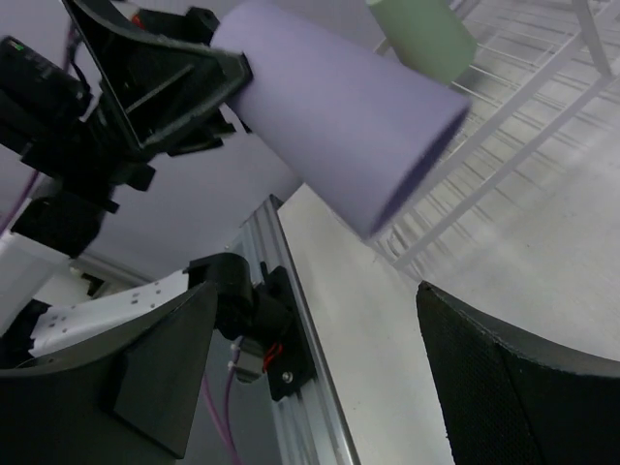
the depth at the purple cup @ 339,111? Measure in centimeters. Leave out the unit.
16.3
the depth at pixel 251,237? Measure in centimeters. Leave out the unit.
71.1
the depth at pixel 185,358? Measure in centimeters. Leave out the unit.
11.7
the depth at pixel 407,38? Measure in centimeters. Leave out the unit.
43.4
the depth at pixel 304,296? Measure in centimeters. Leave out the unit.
53.7
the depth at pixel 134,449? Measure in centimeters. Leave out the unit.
8.6
